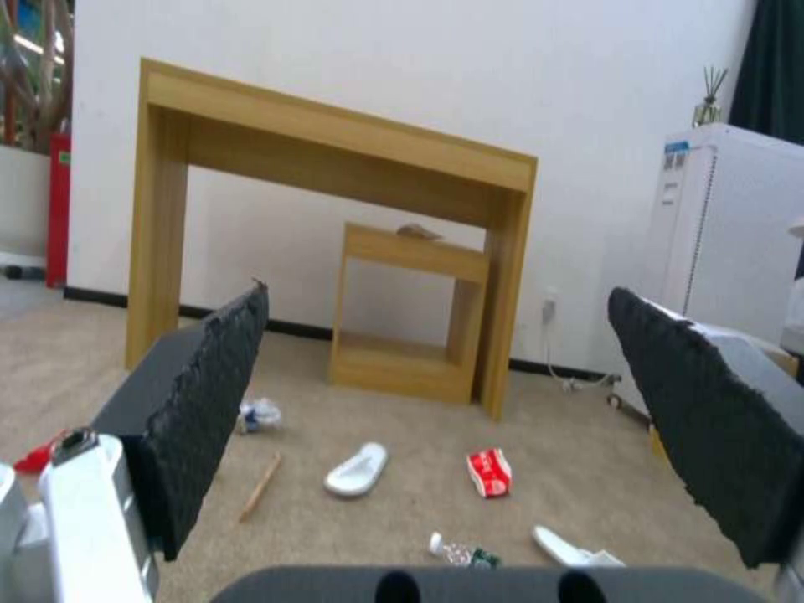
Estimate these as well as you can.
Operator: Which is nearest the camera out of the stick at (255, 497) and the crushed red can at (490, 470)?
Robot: stick
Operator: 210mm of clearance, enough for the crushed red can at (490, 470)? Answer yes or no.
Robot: Yes
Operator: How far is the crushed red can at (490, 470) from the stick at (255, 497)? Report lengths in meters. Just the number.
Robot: 0.644
